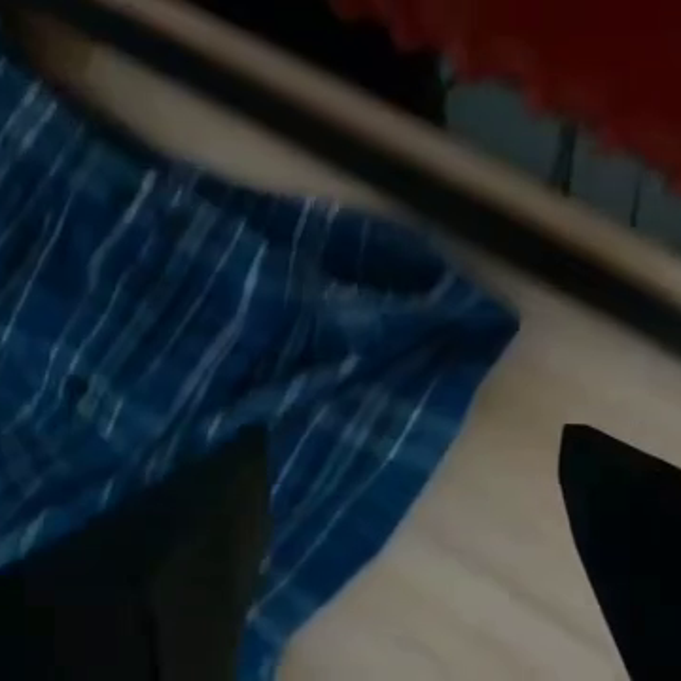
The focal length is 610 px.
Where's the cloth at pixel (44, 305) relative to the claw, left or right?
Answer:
Pretty sure it's left.
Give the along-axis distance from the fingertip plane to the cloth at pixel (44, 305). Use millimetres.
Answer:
Approx. 215 millimeters.
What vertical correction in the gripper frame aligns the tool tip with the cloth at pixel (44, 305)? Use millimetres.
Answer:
Shift 39 millimeters down.
